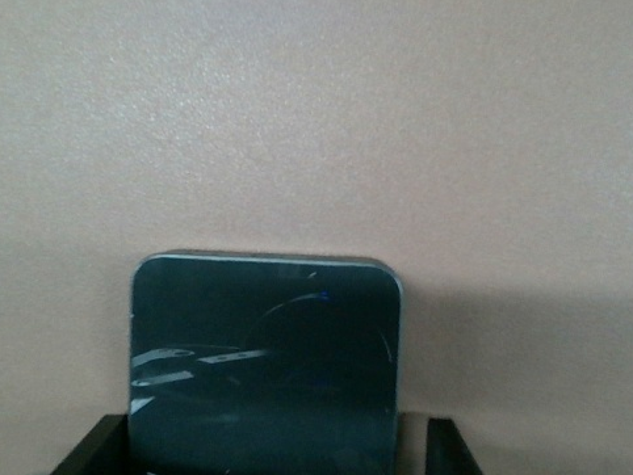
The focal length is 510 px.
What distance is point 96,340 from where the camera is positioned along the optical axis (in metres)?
0.152

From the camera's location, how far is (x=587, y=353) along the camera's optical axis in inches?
5.78

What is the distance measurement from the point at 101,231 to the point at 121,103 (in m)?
0.038

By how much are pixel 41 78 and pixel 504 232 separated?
0.143 meters

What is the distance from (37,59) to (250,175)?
0.072m

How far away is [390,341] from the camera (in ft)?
0.437

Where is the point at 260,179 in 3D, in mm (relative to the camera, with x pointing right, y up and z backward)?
(-16, 17, -149)

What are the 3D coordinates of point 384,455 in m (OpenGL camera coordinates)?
(0.018, -0.059, -0.135)

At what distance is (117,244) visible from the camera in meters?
0.151

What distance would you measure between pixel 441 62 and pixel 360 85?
2.4 centimetres

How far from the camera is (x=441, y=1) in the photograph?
0.475ft

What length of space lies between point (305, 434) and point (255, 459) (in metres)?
0.015

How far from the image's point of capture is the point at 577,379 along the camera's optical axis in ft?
0.483

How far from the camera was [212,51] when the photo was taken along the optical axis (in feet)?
0.485

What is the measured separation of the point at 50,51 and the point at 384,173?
4.12 inches

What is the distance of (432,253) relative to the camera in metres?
0.147

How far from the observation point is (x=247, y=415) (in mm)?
136

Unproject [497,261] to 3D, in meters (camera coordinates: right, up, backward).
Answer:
(0.052, -0.007, -0.147)
